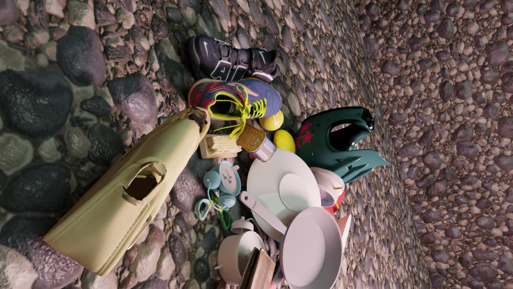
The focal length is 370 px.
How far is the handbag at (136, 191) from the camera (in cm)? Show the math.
Edges: (209, 114), (71, 259)
Real span ≈ 26.6 cm
Span in pixels = √((209 - 71)² + (259 - 114)²) = 200 px
Depth = focal length · real span / span in pixels = 370 · 26.6 / 200 = 49.2 cm
